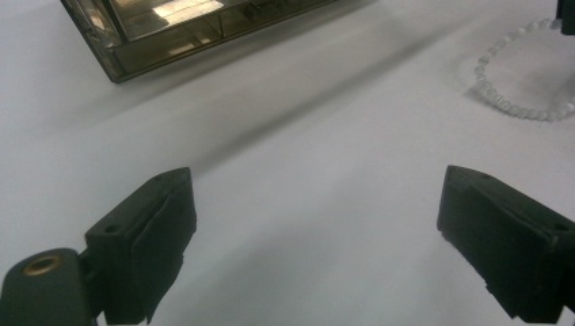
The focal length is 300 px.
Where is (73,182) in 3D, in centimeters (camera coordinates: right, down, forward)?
(-11.1, 1.0, 15.2)

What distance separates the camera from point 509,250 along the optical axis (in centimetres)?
6.7

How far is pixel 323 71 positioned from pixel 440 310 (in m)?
0.157

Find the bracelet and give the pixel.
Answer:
[525, 113]

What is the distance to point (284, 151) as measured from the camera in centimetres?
16.8

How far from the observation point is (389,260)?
5.35 inches

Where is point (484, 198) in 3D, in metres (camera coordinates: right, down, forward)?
(0.050, 0.009, 0.074)

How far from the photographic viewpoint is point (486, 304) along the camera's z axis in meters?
0.127

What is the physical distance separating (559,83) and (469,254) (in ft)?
0.695

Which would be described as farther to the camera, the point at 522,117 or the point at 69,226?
the point at 522,117

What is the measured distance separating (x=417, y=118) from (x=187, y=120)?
143mm

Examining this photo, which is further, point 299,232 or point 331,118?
point 331,118

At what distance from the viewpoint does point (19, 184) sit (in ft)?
0.492

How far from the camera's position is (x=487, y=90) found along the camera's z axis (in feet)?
0.668

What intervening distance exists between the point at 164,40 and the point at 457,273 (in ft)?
0.699

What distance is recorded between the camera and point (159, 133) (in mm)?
172

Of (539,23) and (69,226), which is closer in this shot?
(69,226)

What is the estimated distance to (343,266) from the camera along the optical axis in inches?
5.26
